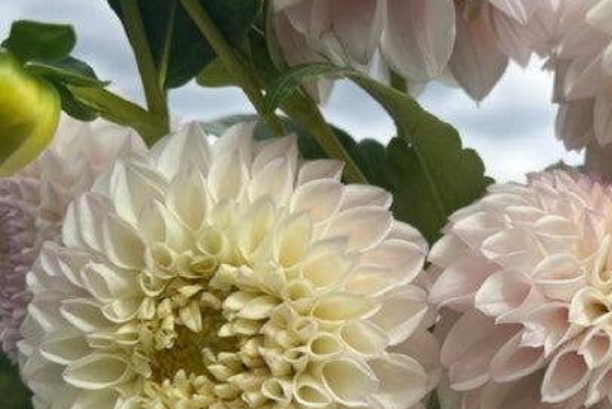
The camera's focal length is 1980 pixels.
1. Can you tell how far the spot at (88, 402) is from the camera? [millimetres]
Roughly 475 millimetres from the viewpoint.
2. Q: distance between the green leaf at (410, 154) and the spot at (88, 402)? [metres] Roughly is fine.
That's roughly 0.11 metres.
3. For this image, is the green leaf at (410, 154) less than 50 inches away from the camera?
Yes
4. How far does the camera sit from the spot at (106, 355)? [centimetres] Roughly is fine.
The camera is 48 centimetres from the spot at (106, 355).
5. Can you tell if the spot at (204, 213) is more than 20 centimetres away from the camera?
Yes
